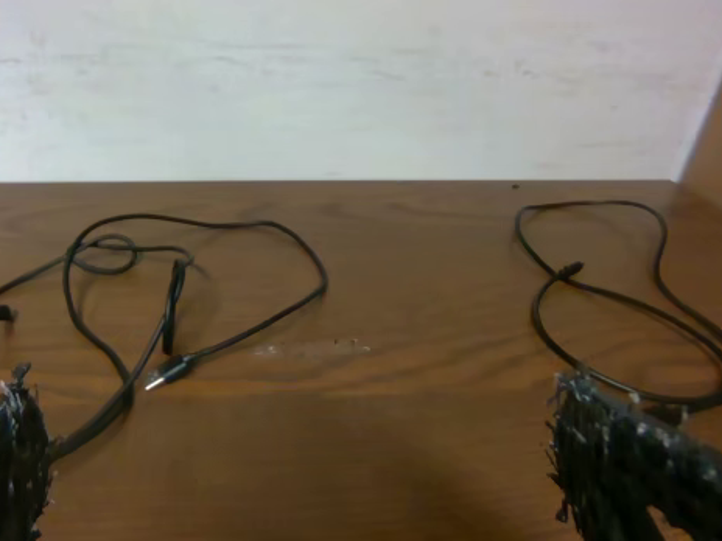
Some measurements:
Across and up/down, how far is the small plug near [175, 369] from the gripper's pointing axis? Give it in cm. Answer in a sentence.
The sideways and vertical offset from the gripper's axis to the small plug near [175, 369] is 7.9 cm left and 13.5 cm down.
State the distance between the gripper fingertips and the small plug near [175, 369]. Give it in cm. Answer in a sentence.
The small plug near [175, 369] sits 25.5 cm from the gripper's fingertips.
